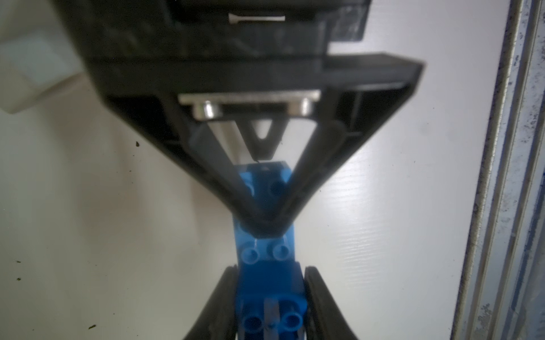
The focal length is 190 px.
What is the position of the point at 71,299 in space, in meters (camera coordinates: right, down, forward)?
(-0.191, 0.116, 0.181)

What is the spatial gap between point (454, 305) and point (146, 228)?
0.35 meters

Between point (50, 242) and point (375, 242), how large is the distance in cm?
30.0

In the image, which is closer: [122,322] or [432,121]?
[432,121]

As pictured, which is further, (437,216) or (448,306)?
(448,306)

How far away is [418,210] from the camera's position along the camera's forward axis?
0.19 meters

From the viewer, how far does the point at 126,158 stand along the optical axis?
155mm

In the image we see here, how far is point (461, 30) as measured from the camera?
153 mm

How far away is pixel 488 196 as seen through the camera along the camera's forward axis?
19.1cm

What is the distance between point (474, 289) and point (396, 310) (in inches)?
3.65

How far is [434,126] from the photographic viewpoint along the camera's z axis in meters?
0.17

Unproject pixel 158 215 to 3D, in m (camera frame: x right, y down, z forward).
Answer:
(-0.100, 0.039, 0.168)

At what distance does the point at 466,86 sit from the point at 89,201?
33.7 cm

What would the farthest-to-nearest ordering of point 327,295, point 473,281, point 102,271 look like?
point 473,281 > point 102,271 > point 327,295

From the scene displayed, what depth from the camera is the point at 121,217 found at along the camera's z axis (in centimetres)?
16.6

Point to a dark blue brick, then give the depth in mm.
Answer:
[270,297], 78 mm

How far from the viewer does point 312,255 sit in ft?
0.63

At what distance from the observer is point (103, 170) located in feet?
0.51
